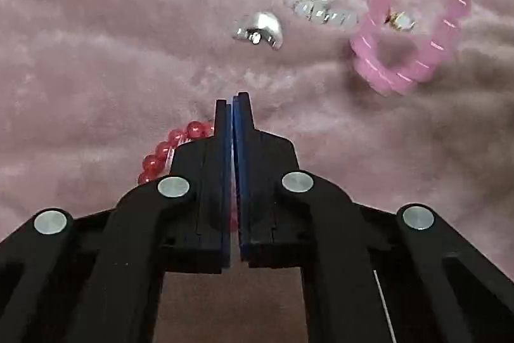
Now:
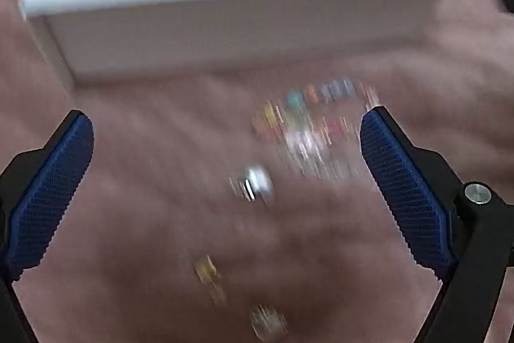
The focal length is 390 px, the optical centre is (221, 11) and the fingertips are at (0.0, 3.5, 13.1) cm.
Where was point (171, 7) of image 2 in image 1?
out of view
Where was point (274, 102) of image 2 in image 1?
out of view
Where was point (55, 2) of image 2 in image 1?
out of view
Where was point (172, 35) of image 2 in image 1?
out of view
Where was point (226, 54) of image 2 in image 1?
out of view
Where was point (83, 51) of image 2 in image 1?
out of view
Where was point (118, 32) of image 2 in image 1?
out of view
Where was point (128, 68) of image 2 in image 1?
out of view
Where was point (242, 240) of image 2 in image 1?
[253, 88]
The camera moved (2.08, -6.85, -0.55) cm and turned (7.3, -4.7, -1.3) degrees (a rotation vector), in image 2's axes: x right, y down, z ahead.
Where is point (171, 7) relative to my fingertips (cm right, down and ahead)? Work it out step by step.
In image 1: out of view, so can't triangulate
Depth by eye ~ 21.9 cm
Right of the camera = (x - centre x) * depth / focal length = (171 - 221) * 21.9 / 390 = -2.8 cm
Down from the camera = (y - centre y) * depth / focal length = (7 - 11) * 21.9 / 390 = -0.2 cm
From the fingertips = (right, down, depth) - fingertips = (-2.8, -0.2, 21.9) - (0.0, 3.5, 13.1) = (-2.8, -3.7, 8.8) cm
Between the fingers? no
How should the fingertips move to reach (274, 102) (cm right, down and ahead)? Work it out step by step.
In image 1: out of view, so can't triangulate
Depth by eye ~ 26.7 cm
Right of the camera ~ 3.7 cm
Down from the camera ~ 6.4 cm
From the fingertips = (right, down, depth) - fingertips = (3.7, 6.4, 26.7) - (0.0, 3.5, 13.1) = (3.7, 2.9, 13.6) cm
Between the fingers? no
